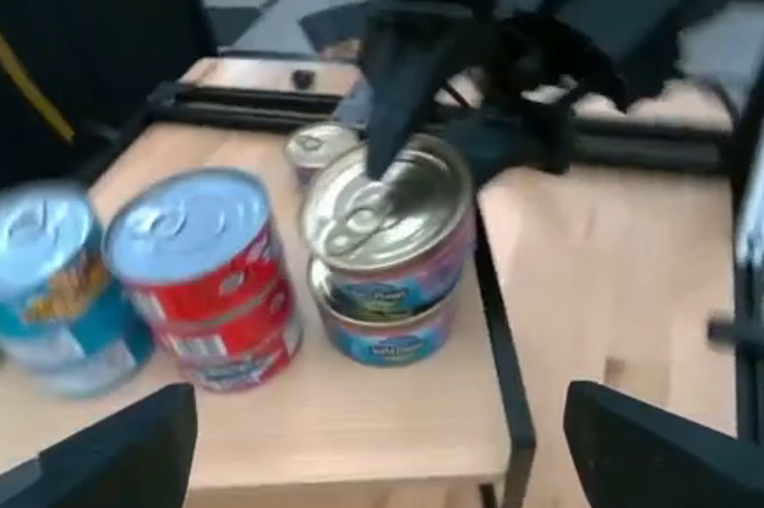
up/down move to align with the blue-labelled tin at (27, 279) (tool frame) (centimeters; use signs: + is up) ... -2.4
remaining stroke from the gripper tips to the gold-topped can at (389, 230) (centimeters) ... 18.0
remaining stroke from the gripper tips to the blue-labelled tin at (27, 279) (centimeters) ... 17.2
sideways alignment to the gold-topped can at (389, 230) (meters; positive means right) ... 0.023
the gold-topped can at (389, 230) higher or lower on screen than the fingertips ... higher
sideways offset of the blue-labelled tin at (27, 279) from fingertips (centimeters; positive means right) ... -15.5
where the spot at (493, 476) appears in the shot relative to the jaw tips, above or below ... below
